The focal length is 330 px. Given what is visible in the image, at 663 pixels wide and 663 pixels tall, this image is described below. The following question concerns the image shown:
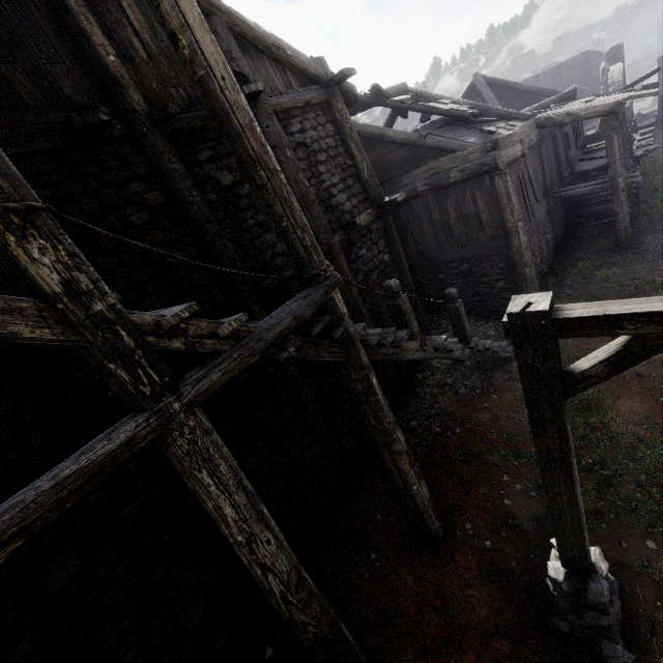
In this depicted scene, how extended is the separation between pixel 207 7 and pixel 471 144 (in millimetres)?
7381

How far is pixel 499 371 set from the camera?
9.12 metres

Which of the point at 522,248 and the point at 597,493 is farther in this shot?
the point at 522,248

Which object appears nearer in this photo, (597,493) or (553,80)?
(597,493)

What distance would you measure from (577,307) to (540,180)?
511 inches

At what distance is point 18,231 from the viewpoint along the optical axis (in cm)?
217

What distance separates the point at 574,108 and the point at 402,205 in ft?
22.9

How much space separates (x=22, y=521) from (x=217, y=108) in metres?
3.80

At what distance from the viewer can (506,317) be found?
8.89 feet

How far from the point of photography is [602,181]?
12398 millimetres

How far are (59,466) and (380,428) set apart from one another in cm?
375

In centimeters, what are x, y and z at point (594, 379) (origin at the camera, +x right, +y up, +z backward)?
(204, -37, -258)

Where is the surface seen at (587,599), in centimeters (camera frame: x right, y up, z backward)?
(291, -304, -376)

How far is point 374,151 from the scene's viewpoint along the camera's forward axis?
11375mm

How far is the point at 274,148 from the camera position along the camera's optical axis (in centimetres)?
643

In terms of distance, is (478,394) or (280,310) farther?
(478,394)

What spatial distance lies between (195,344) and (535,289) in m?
10.5

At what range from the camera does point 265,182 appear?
3.68 m

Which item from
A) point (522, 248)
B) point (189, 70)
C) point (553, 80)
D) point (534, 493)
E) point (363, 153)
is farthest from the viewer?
point (553, 80)

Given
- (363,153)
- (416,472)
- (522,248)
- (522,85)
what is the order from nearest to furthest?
(416,472) → (363,153) → (522,248) → (522,85)

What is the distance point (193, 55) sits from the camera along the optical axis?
10.5ft

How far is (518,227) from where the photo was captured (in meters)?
9.70

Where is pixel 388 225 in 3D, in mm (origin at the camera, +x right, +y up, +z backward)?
(1547, 2858, -8922)
